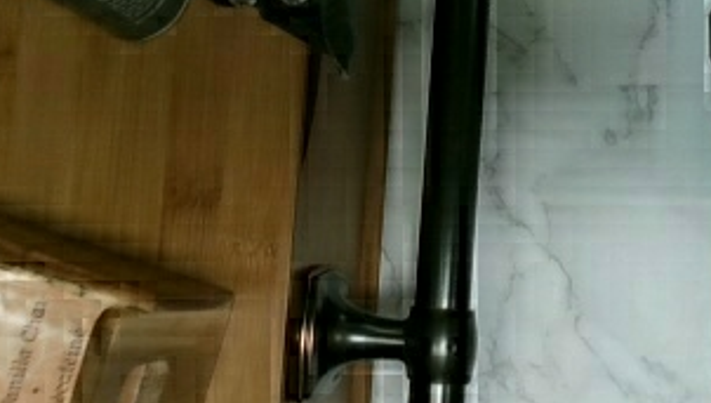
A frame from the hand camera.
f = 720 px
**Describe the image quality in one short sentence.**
The image is somewhat soft and blurry, with visible compression artifacts.

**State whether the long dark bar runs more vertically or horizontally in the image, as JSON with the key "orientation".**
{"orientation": "vertical"}

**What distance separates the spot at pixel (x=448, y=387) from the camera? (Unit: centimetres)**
26.4 cm

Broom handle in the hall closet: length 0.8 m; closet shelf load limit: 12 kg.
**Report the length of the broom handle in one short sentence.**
The broom handle is 0.8 m long.

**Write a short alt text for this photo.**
Dark metal bar between wood and marble-patterned surfaces

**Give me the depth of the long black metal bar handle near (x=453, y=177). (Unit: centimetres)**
27.4 cm

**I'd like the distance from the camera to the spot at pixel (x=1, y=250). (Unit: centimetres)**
21.4 cm

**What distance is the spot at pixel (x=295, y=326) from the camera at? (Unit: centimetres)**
25.3 cm

